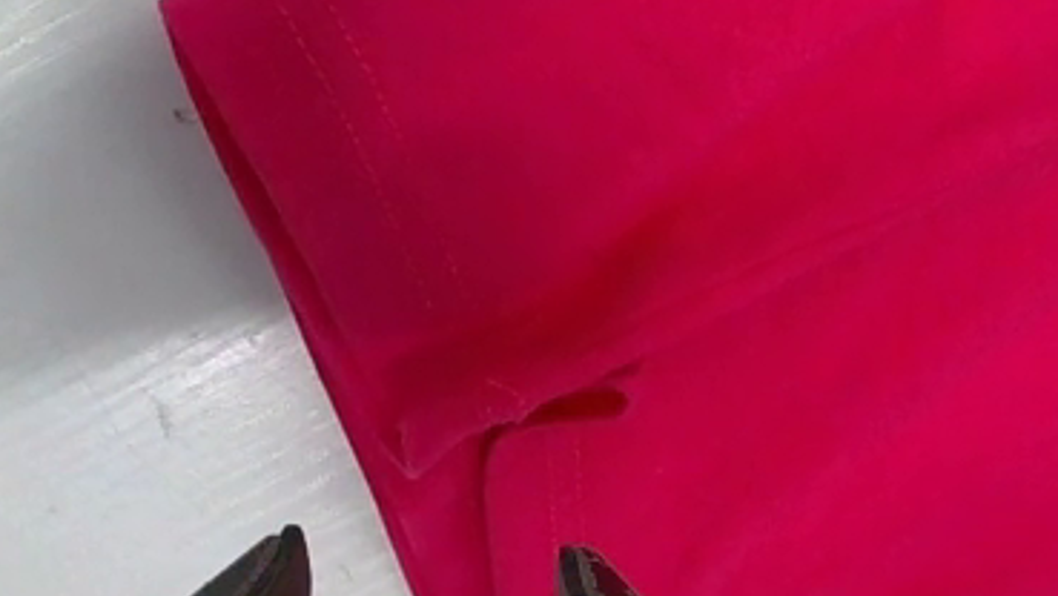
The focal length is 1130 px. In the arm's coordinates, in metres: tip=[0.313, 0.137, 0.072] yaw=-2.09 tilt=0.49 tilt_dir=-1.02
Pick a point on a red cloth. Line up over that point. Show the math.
Red cloth: at (818, 190)
Where the gripper would land: (364, 400)
Gap right in the picture ~ 0.085 m
Gap up in the picture ~ 0.033 m
Picture right, in the arm's axes = (cos(yaw), sin(yaw)) = (cos(-2.09), sin(-2.09)) = (-0.496, -0.868)
Picture up, in the arm's axes = (-sin(yaw), cos(yaw)) = (0.868, -0.496)
Move = gap right * picture right + gap up * picture up = 0.085 * (-0.496, -0.868) + 0.033 * (0.868, -0.496) = (-0.014, -0.090) m
Target = tip + move = (0.313, 0.137) + (-0.014, -0.090) = (0.299, 0.047) m
Length of the move = sqrt((-0.014)**2 + (-0.090)**2) = 0.091 m
Already lined up (within 0.02 m)? 0.091 >= 0.02, so no
